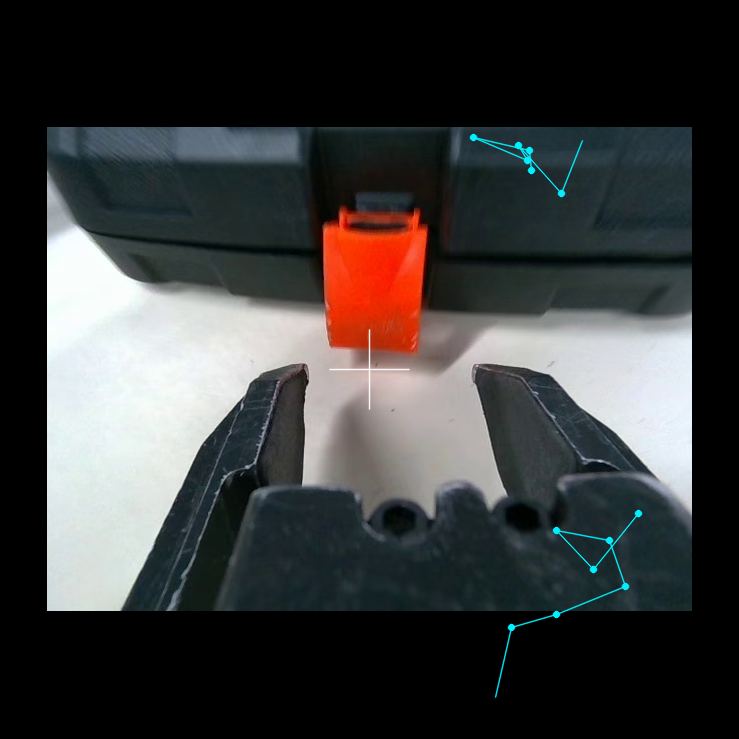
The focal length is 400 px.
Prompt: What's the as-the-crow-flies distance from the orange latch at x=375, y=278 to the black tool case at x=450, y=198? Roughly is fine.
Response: ~1 inch

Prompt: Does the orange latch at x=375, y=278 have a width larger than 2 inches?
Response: No

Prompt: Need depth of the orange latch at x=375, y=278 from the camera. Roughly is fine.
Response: ~4 inches

